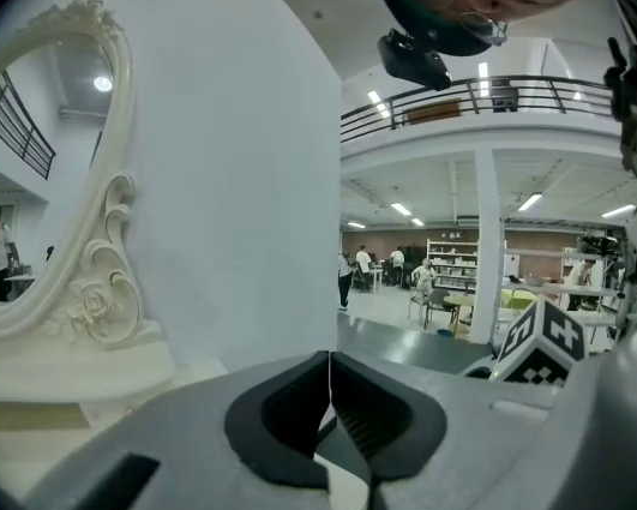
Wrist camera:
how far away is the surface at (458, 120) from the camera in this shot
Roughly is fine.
~180 cm
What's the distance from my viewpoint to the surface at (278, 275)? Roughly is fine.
~51 cm
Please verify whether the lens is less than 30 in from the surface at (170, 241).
Yes
